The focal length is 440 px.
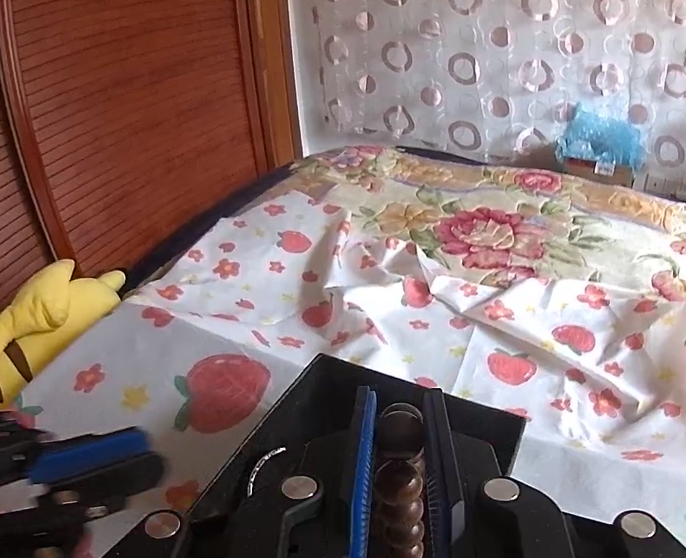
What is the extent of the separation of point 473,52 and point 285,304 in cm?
148.9

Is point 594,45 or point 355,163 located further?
point 594,45

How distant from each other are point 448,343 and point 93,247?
768mm

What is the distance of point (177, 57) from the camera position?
94.7cm

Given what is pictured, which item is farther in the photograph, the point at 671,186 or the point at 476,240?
the point at 671,186

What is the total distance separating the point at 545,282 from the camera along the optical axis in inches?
31.18

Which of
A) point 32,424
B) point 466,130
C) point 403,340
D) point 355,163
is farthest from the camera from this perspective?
point 466,130

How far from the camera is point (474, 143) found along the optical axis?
6.284 ft

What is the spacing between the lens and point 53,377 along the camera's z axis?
357mm

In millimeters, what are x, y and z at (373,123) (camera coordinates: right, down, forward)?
(136, -771, 2108)

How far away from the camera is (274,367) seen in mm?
341

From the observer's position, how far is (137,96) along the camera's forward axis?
884 millimetres

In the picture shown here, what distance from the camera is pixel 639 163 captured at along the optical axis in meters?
1.483

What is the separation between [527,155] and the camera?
182.1 cm

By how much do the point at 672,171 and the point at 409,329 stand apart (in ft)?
5.117

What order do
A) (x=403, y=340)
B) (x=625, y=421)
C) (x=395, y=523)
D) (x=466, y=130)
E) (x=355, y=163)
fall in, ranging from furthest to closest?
(x=466, y=130)
(x=355, y=163)
(x=403, y=340)
(x=625, y=421)
(x=395, y=523)

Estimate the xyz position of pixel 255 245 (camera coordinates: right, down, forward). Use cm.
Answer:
(-18.8, -7.3, 94.2)

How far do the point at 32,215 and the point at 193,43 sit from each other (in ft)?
1.889

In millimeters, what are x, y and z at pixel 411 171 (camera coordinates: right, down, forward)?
(199, -324, 1289)

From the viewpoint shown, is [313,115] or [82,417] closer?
[82,417]

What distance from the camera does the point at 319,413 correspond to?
0.264 metres

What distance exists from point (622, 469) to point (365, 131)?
83.56 inches

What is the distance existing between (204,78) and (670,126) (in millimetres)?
1746
